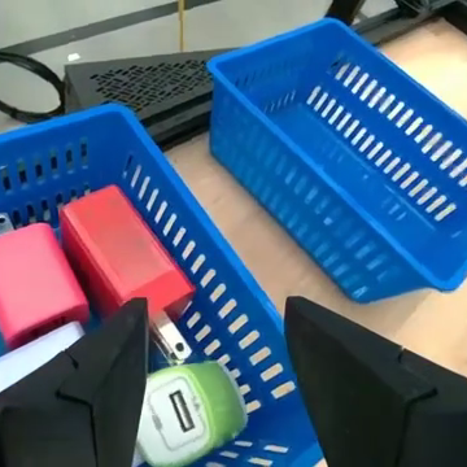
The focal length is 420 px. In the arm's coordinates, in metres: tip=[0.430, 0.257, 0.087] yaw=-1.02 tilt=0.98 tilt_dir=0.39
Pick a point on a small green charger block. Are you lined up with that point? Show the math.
Small green charger block: pixel (193, 415)
Spot straight below the gripper: (180, 358)
Offset right in the picture ≈ 0.004 m
Offset up in the picture ≈ -0.018 m
Picture right, in the arm's axes = (cos(yaw), sin(yaw)) = (cos(-1.02), sin(-1.02)) = (0.523, -0.852)
Picture up, in the arm's axes = (-sin(yaw), cos(yaw)) = (0.852, 0.523)
Move = offset right × picture right + offset up × picture up = 0.004 × (0.523, -0.852) + (-0.018) × (0.852, 0.523) = (-0.013, -0.013) m
New position = tip + move = (0.430, 0.257) + (-0.013, -0.013) = (0.417, 0.244) m
Distance to move = √((-0.013)² + (-0.013)²) = 0.018 m
Lined up (within 0.02 m)? 0.018 < 0.02, so yes
